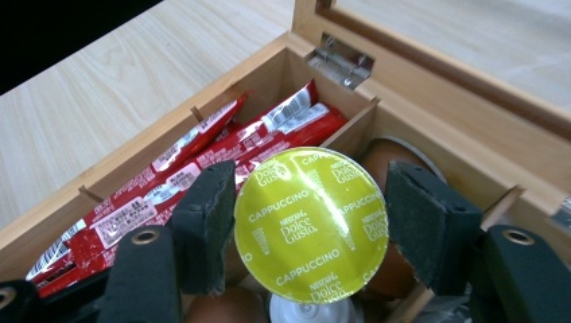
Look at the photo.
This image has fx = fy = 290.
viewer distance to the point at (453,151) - 12.6 centimetres
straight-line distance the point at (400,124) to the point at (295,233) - 8.6 centimetres
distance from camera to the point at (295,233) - 8.5 centimetres
